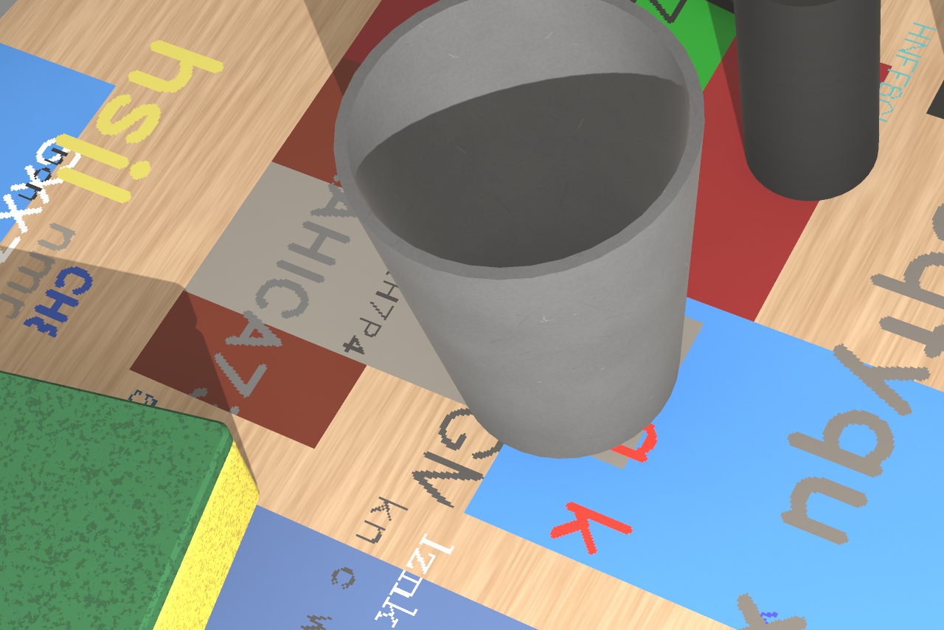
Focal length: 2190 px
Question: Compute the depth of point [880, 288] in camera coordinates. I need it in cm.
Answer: ~54.9 cm

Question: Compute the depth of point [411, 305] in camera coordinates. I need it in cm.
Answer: ~49.1 cm

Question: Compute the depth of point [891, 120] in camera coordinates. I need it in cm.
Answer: ~57.6 cm

